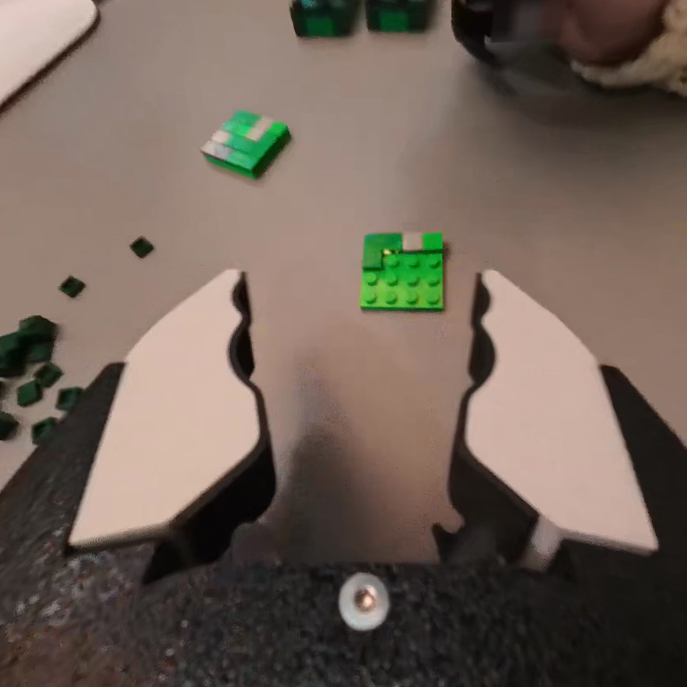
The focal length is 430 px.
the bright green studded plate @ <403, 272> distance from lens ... 17.0 centimeters
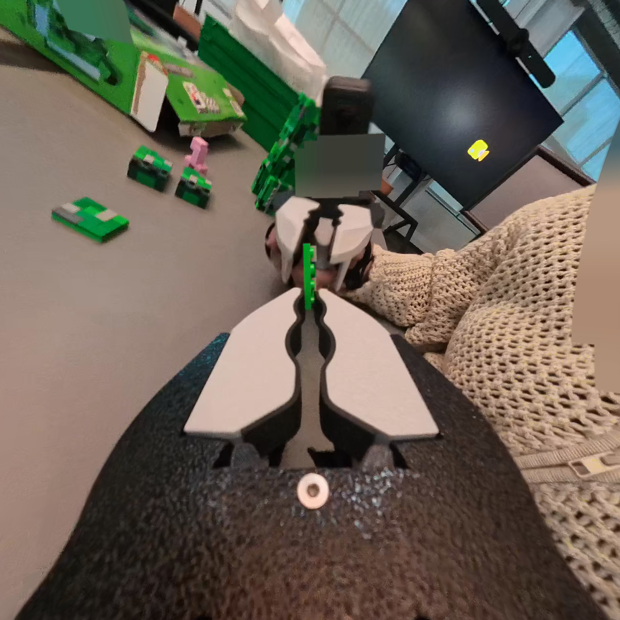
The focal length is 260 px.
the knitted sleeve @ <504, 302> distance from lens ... 23.9 centimeters
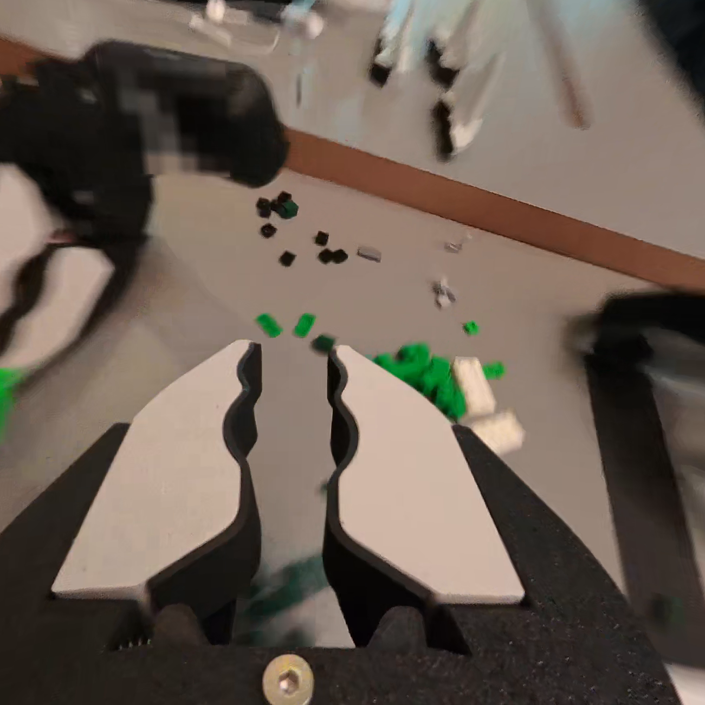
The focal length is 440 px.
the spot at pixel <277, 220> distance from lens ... 30.6 centimeters
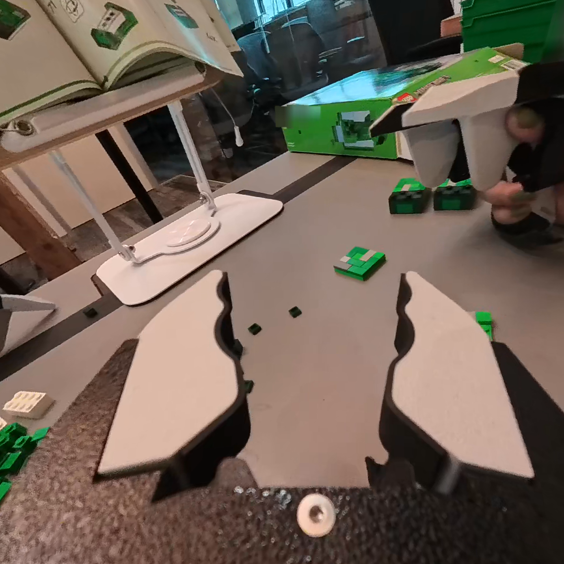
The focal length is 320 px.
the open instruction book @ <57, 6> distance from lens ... 29.0 centimeters
